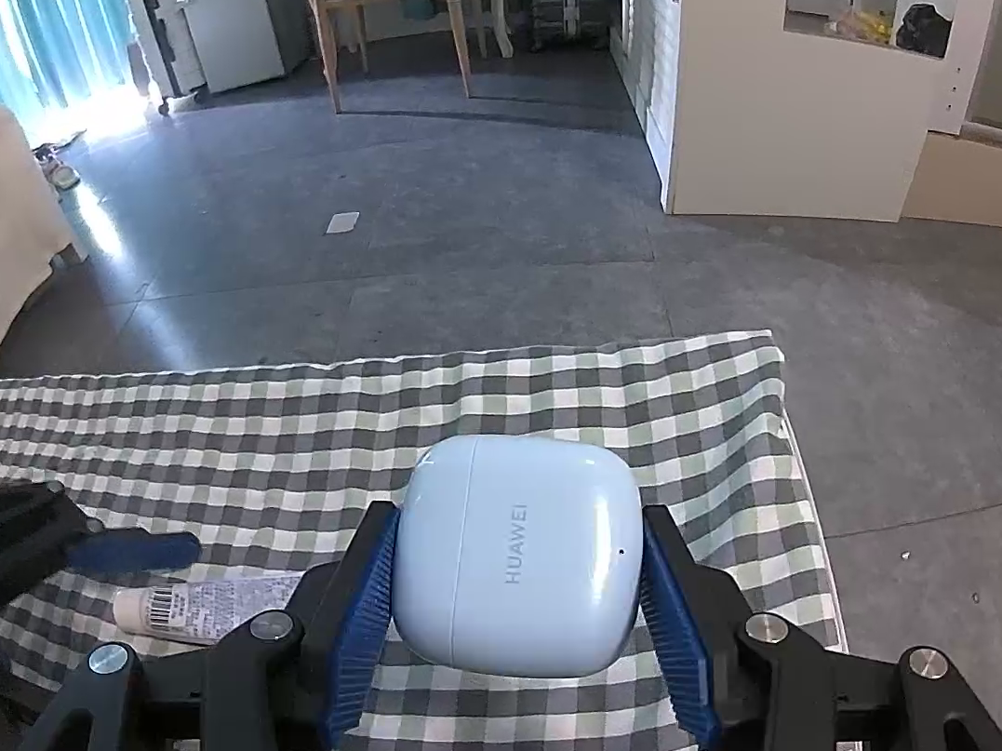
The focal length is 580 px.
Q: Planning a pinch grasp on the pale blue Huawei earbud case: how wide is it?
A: 0.046 meters
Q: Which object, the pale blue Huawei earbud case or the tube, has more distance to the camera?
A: The tube
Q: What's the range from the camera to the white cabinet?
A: 0.838 meters
